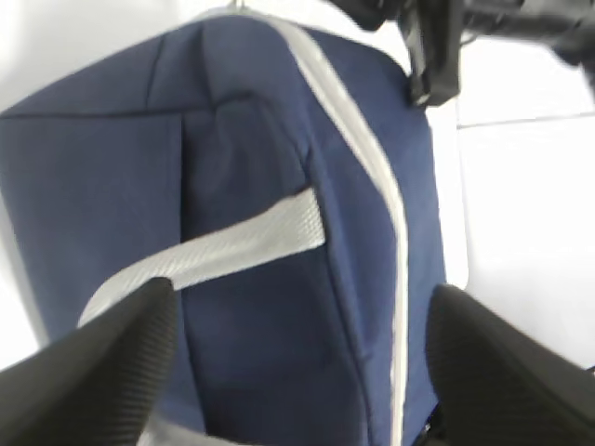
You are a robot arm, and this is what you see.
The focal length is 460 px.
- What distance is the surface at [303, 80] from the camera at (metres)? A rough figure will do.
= 0.19
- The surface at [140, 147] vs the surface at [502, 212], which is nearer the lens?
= surface at [140, 147]
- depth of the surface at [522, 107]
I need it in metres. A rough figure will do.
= 0.74
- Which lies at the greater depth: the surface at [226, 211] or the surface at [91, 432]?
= surface at [226, 211]
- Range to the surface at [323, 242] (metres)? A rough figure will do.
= 0.18
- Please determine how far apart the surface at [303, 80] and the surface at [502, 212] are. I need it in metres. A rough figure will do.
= 0.71
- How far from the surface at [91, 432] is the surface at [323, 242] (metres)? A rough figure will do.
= 0.11
